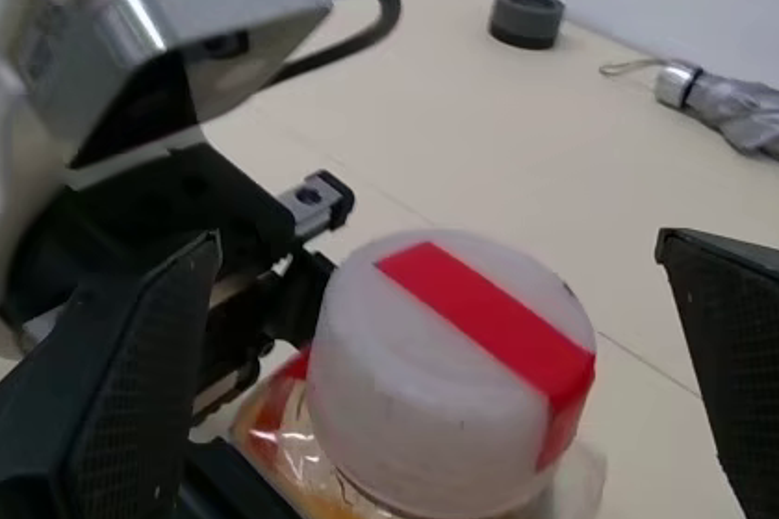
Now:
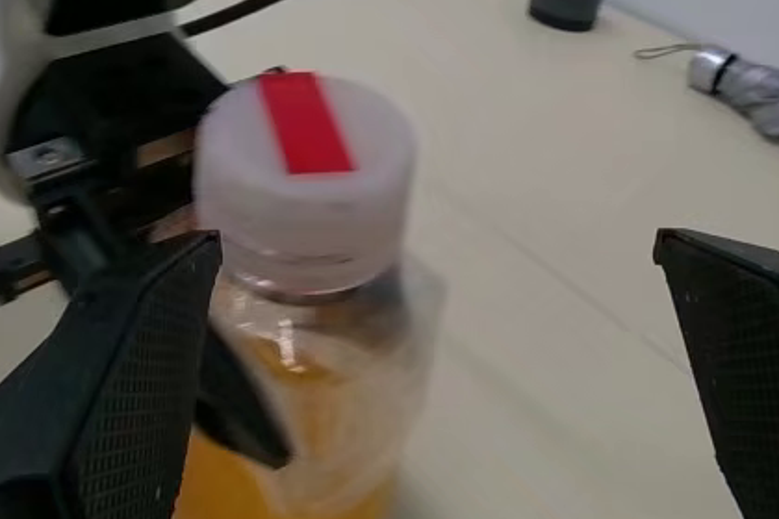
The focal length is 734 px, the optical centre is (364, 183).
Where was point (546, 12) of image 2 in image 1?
[507, 31]
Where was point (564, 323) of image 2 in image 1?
hidden
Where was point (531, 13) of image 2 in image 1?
[491, 33]
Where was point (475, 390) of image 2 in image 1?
hidden
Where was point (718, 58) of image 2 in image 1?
[686, 73]
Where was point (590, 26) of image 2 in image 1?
[552, 44]
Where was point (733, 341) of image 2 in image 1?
on the gripper
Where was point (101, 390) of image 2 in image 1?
on the gripper
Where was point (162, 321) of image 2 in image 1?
on the gripper
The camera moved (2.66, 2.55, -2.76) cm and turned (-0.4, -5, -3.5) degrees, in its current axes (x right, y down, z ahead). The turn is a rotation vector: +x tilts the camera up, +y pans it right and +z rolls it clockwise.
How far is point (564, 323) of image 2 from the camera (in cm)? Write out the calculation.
Match in image 1: hidden, so can't triangulate
Estimated depth ≈ 34.6 cm
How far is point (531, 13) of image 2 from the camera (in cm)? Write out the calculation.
Match in image 1: (491, 33)
Lens distortion: small
Corrected for the turn = (491, 33) rotated by (0.4, 5, 3.5) degrees = (568, 35)
Parallax in x = 568 - 531 = 37 px
Pixels from centre = 568 - 364 = 204 px
Depth = (focal length * move right - pixels from centre * move ahead) / parallax = (734 * 2.66 - 204 * (-2.76)) / 37 = (1952.44 - (-563.04)) / 37 = 2515.48 / 37 = 68.0 cm
